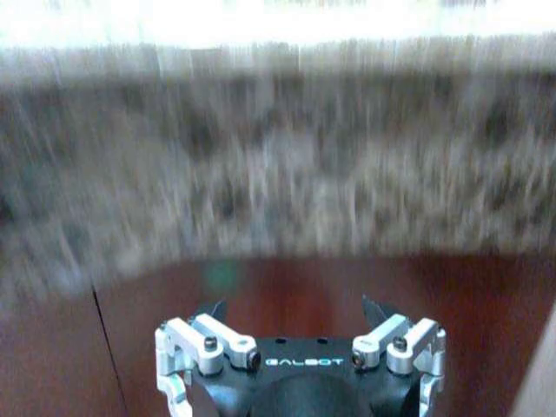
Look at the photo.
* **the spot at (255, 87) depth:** 0.308 meters
